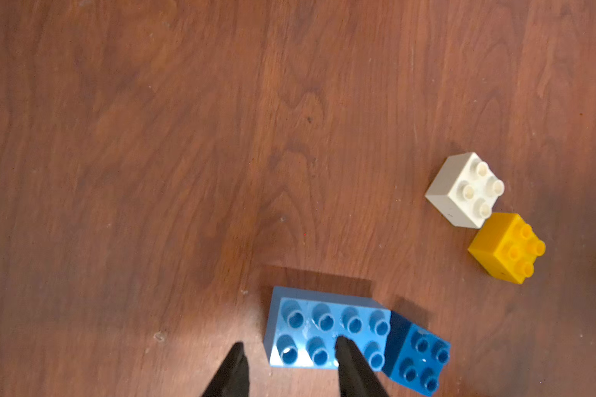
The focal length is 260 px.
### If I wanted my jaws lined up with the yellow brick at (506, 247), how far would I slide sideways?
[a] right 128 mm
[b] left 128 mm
[a]

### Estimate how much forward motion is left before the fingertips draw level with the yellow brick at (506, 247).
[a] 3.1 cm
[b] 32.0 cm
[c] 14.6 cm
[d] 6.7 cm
[d]

